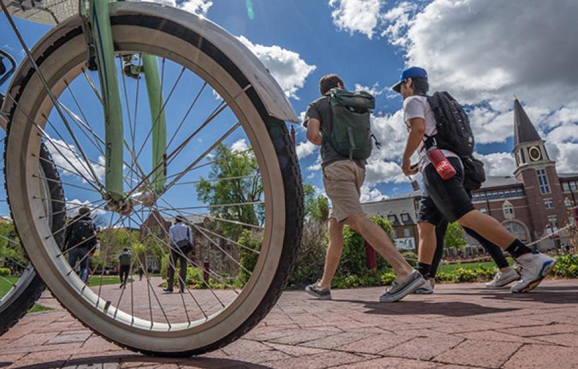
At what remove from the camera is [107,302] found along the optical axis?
1419 mm

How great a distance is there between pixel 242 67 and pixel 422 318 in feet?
5.07

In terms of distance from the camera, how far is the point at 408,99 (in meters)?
3.17

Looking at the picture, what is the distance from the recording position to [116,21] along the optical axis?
129 centimetres

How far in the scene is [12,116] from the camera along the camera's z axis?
1435 mm

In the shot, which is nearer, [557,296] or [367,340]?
[367,340]

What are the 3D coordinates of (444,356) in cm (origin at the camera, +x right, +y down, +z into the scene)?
(48, 53, 114)

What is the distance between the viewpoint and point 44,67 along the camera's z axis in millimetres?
1374

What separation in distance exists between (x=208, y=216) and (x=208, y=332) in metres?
0.47

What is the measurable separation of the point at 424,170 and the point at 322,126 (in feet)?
3.17

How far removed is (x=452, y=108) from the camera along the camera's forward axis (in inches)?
122

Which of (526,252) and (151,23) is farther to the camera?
(526,252)

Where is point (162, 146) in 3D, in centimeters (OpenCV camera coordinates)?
(-54, -16, 159)

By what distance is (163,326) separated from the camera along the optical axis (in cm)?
131

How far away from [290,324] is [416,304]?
3.56ft

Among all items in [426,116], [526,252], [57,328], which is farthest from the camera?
[426,116]

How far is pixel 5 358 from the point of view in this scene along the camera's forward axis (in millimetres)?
1478

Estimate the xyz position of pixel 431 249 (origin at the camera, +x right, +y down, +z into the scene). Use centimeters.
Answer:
(130, 59, 339)

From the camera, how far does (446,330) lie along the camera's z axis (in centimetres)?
153

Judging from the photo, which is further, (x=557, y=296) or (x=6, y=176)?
(x=557, y=296)

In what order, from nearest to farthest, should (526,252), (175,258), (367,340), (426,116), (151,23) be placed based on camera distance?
(151,23) → (367,340) → (526,252) → (426,116) → (175,258)

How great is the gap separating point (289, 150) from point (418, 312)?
155 cm

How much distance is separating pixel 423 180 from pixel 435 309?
1.19m
